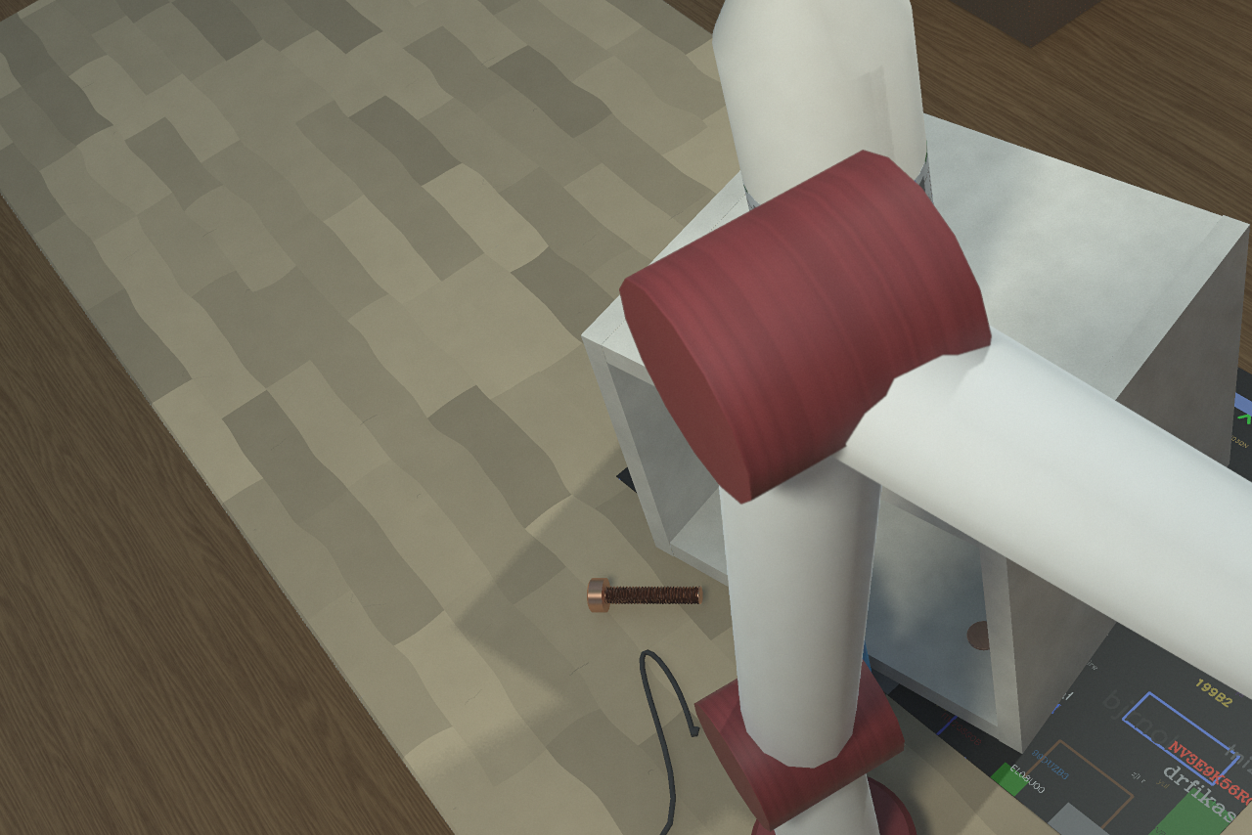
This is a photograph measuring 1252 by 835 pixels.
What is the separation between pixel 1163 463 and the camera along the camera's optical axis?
472 millimetres

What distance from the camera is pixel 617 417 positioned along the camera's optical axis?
102.8cm

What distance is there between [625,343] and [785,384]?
528 mm

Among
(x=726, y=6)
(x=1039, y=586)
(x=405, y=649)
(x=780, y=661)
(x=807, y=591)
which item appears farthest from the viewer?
(x=405, y=649)

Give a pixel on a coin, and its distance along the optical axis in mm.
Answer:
(978, 636), 1025 mm

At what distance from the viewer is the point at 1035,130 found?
7.290 feet

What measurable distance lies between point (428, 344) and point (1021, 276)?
1.736 feet

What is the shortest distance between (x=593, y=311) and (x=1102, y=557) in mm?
849

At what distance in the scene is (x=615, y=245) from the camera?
1.336m

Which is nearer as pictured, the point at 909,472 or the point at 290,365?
the point at 909,472

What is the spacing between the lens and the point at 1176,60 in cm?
224.8

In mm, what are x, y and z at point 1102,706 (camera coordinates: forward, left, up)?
(997, -281, -170)

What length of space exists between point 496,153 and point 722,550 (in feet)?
1.599

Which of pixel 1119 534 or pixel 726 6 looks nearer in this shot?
pixel 1119 534

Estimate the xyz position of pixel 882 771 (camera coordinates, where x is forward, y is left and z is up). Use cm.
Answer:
(100.3, -15.2, -21.0)

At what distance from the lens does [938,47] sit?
93.23 inches

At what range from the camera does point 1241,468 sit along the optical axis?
3.542 ft

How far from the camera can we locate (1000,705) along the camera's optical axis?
96.2cm
